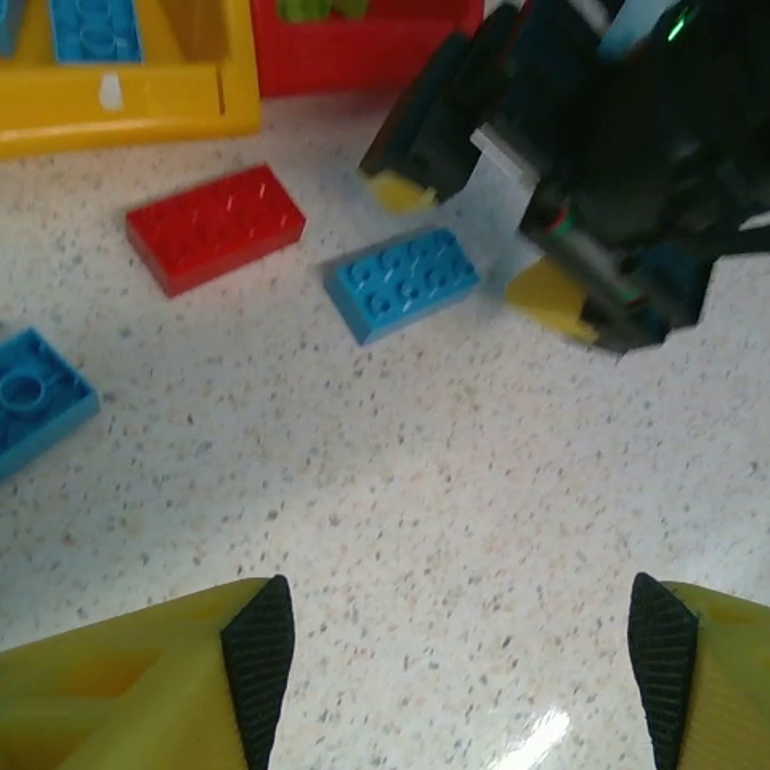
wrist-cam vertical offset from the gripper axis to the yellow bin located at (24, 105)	Up by 62 millimetres
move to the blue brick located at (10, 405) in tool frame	Left by 145 millimetres, down by 23 millimetres, forward by 103 millimetres
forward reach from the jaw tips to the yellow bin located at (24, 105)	165 millimetres
